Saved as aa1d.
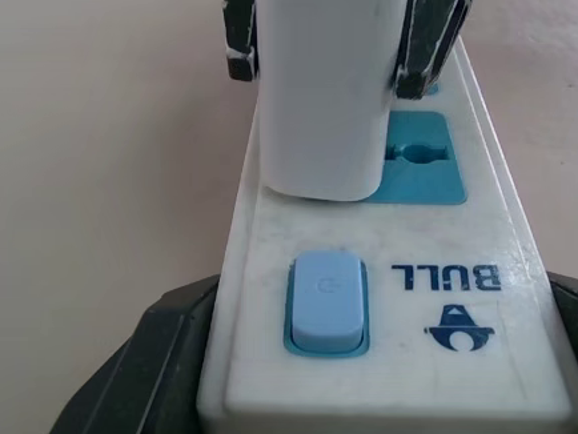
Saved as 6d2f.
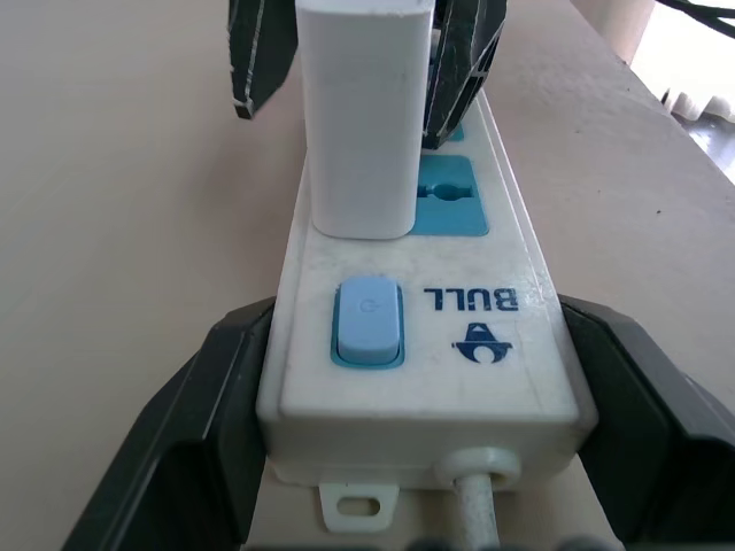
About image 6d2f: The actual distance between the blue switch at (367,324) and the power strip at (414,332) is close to nine millimetres.
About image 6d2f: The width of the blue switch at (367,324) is twelve millimetres.
